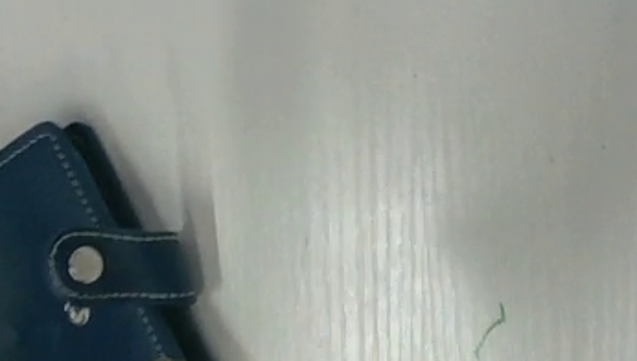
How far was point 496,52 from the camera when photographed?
206 millimetres

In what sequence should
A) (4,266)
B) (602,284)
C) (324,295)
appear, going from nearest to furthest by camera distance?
1. (602,284)
2. (324,295)
3. (4,266)

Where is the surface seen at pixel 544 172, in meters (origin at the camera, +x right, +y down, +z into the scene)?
(0.059, -0.002, 0.203)

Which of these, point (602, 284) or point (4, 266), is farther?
point (4, 266)

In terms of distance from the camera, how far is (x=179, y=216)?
0.250m

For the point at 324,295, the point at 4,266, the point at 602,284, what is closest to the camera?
the point at 602,284

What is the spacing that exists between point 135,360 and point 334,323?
0.061 m

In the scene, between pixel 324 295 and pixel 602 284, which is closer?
pixel 602 284

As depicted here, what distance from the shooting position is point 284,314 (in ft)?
0.783

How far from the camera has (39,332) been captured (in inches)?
10.05

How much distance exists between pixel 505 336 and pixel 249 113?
96 millimetres

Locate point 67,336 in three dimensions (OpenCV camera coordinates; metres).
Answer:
(-0.076, 0.048, 0.251)

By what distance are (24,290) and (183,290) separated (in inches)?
2.07

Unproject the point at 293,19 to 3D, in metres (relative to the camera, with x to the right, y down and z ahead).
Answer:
(-0.006, -0.043, 0.228)

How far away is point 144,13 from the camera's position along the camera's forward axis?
9.73 inches

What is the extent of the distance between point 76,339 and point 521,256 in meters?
0.138

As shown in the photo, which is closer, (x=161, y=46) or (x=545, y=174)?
(x=545, y=174)

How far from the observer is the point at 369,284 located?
22.6 cm

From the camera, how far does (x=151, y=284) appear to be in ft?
0.780

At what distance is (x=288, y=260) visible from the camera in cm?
23.6

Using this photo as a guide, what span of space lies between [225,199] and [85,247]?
0.144 ft

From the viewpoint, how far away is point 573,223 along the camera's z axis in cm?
20.1

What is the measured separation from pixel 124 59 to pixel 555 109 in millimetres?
129
